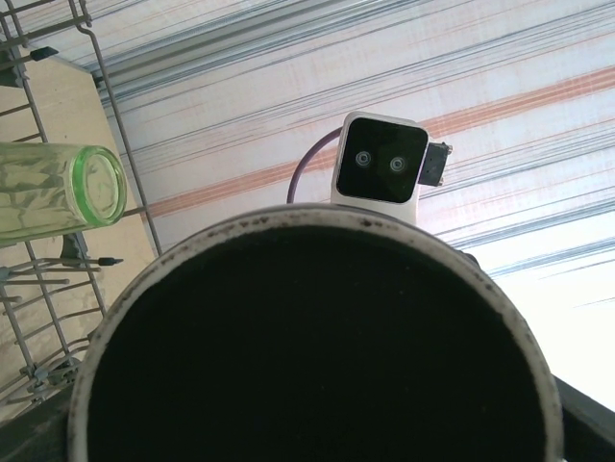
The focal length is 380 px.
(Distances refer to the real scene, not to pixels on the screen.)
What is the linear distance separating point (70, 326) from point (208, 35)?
20.06 inches

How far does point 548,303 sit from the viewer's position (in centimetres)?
73.2

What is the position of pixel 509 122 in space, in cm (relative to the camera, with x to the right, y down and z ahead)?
(37.5, -19.2, 67.6)

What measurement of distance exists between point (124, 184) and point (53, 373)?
0.722 ft

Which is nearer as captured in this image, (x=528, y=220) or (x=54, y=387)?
(x=54, y=387)

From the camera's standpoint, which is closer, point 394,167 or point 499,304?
point 499,304

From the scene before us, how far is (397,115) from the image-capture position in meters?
0.684

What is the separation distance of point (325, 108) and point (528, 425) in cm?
66.8

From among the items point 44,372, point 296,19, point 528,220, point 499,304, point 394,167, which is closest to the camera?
point 499,304

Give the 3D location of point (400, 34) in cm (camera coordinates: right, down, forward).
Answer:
(17.1, -34.3, 65.8)

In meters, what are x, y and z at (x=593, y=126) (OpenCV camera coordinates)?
(0.524, -0.184, 0.670)

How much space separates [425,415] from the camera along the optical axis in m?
0.076

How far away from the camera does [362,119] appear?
184mm

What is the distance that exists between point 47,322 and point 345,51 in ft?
2.003

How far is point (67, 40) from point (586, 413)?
0.703 metres

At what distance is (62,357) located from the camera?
39.8cm

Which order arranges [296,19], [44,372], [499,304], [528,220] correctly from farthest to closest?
[528,220] → [296,19] → [44,372] → [499,304]

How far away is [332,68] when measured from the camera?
675 millimetres

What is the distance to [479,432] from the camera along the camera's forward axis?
75 millimetres

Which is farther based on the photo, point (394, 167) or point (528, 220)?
point (528, 220)

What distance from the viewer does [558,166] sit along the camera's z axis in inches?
26.97

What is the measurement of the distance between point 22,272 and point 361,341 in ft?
1.304

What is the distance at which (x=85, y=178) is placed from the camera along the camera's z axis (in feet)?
0.837
